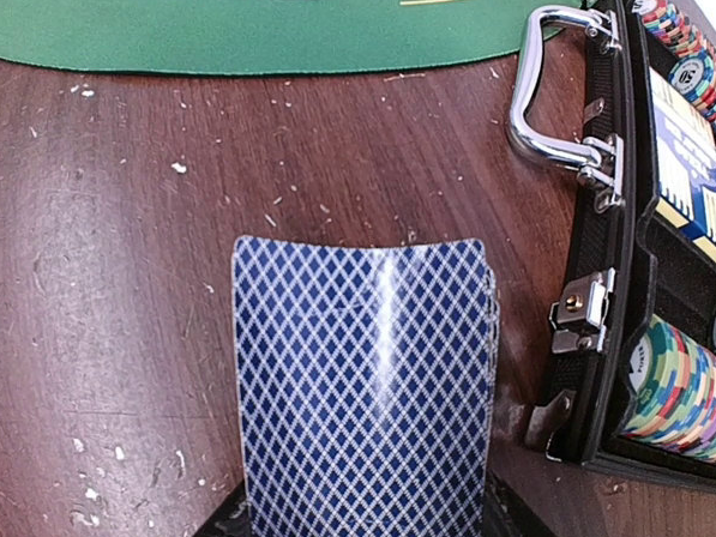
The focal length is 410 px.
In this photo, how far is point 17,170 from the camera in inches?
4.01

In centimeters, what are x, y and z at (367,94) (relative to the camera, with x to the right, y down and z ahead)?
(0.3, -6.2, 13.7)

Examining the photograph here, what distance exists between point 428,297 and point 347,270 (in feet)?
0.06

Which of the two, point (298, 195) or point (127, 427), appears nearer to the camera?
point (127, 427)

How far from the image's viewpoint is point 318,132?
12.9cm

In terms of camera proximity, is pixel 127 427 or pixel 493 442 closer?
pixel 127 427

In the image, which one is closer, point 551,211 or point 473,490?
point 473,490

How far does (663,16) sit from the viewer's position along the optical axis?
0.546ft

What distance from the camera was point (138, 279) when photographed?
0.347ft

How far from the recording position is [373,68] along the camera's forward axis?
0.14 meters

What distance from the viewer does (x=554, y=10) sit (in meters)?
0.16

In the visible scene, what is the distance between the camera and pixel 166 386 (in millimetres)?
101

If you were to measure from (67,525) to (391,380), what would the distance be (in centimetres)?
10.7

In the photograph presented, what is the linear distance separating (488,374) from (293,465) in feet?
0.15

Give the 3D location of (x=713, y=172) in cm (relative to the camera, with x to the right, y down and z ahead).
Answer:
(17.7, -4.9, 14.5)

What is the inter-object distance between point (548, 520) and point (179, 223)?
0.16 m

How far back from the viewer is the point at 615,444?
9.8 cm

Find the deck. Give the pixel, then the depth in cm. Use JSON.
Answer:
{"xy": [365, 396], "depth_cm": 8.1}
